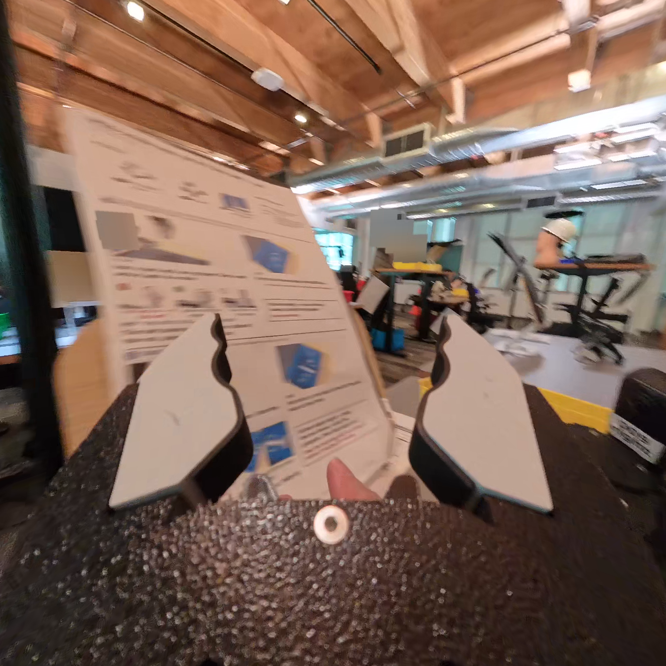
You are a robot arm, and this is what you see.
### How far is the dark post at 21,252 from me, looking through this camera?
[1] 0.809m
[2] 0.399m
2

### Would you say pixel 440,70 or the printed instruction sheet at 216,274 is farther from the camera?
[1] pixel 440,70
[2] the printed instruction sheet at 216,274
1

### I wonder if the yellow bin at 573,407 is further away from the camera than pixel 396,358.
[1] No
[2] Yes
1

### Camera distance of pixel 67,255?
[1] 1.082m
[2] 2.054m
1

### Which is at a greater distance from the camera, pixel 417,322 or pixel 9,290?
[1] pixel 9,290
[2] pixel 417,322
2

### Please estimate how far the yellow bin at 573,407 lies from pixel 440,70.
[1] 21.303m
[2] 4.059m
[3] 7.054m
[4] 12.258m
2

